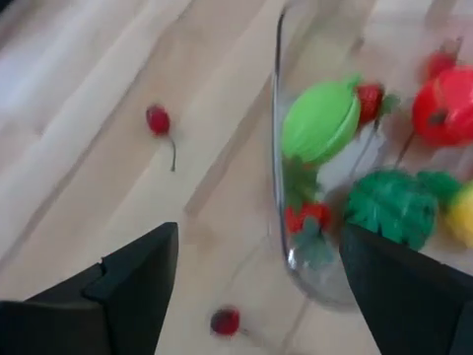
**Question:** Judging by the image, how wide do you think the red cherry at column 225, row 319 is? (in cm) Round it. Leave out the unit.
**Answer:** 2

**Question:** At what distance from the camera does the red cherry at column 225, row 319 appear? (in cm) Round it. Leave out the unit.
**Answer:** 22

